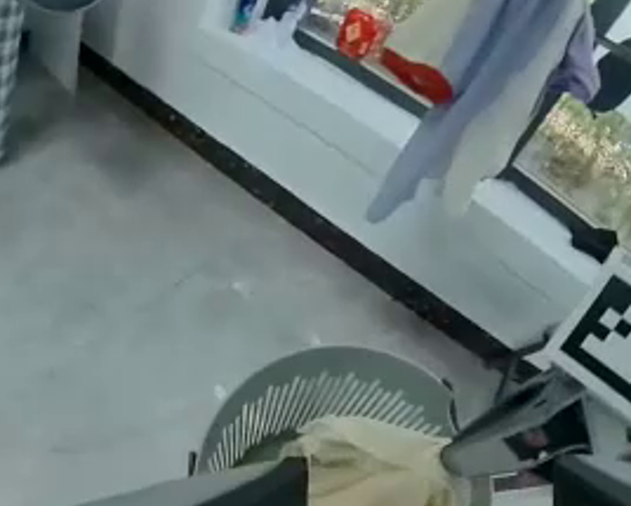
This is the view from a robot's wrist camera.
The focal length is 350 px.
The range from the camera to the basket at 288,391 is 49.6cm.
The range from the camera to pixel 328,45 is 114.3cm.
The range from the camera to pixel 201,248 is 96.3cm.
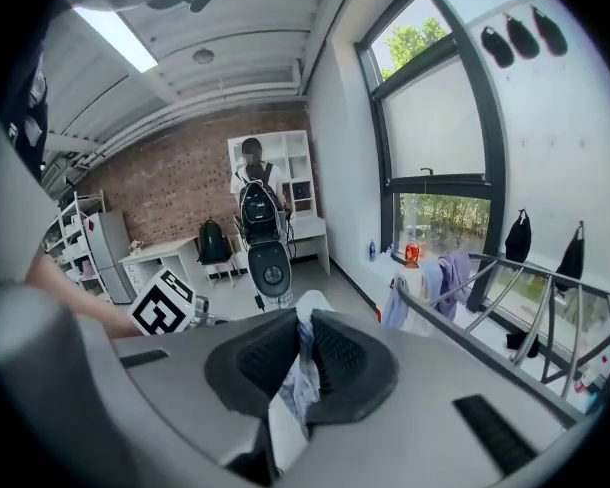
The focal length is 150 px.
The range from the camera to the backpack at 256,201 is 105.6cm.
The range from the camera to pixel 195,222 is 202.5cm.
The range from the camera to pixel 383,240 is 138.9cm.
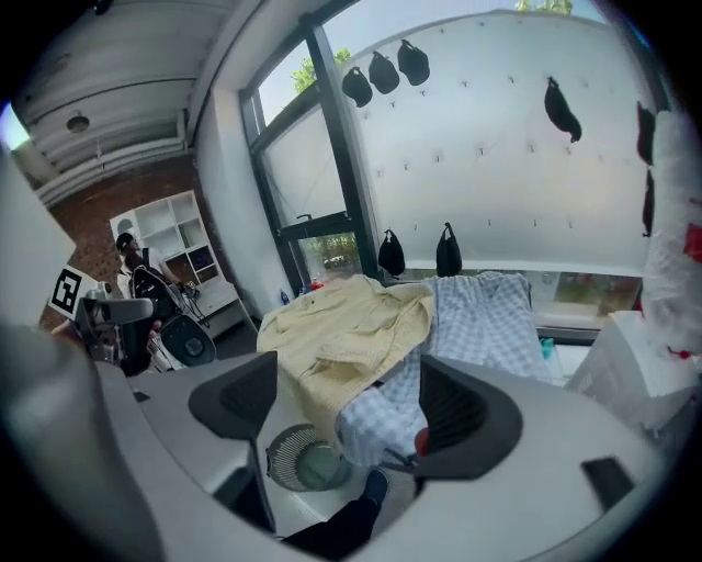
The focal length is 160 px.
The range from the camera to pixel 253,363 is 6.5cm.
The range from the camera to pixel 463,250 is 71.0cm.
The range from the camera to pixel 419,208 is 75.0cm.
